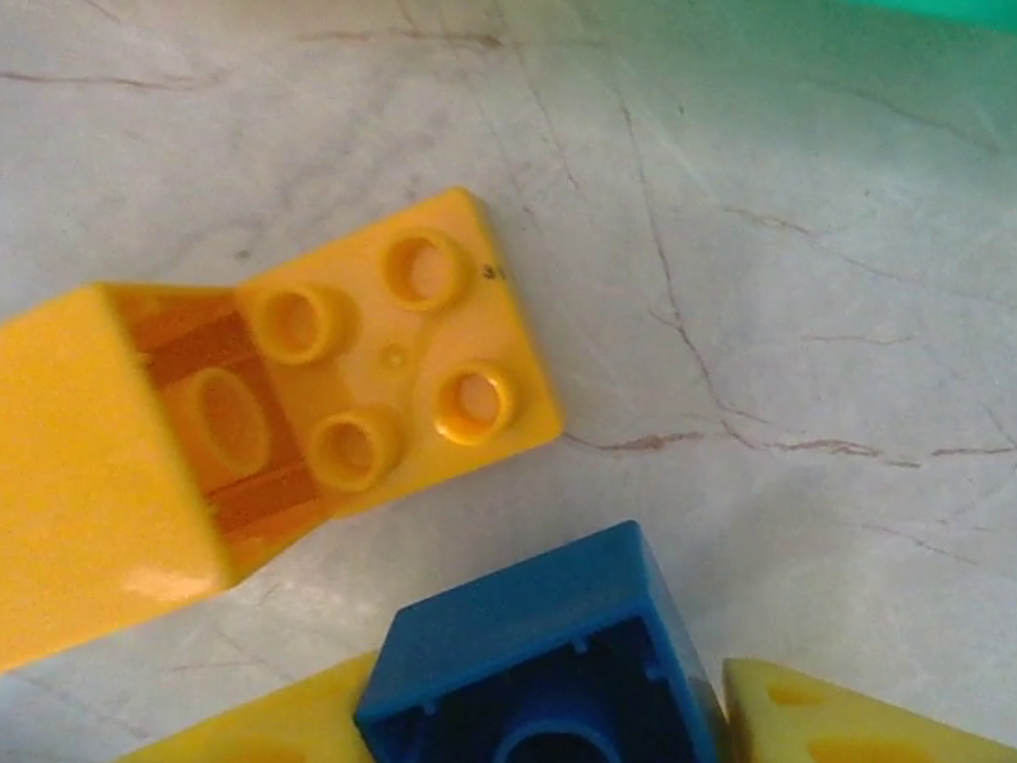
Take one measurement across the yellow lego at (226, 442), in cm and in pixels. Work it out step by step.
True size ≈ 3.1 cm
Edges: (172, 286), (268, 560)
Apparent size = √((268 − 172)² + (560 − 286)²) = 290 px
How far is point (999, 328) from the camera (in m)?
0.089
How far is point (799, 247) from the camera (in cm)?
9.0
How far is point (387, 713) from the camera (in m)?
0.073
